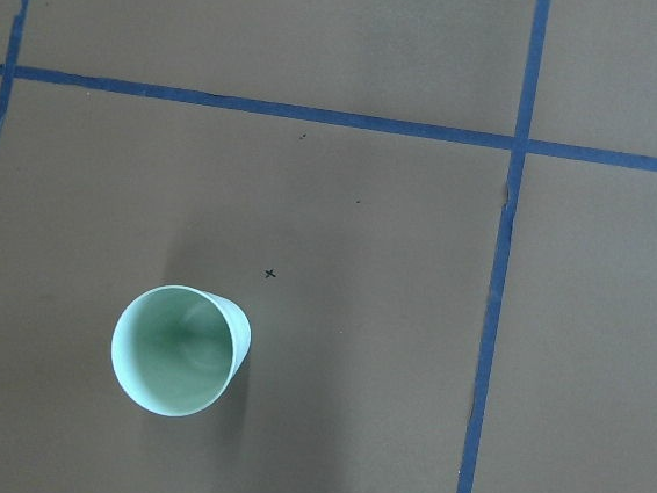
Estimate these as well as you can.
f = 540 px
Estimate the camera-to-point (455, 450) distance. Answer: 0.385 m.
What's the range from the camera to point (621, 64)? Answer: 0.390 m.
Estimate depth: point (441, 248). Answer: 0.394 m.
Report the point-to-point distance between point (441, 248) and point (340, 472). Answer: 0.180 m.
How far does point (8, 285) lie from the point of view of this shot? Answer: 0.419 m.
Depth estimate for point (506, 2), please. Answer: 0.399 m.
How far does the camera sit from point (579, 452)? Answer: 0.378 m.
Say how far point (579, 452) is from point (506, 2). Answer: 0.333 m.
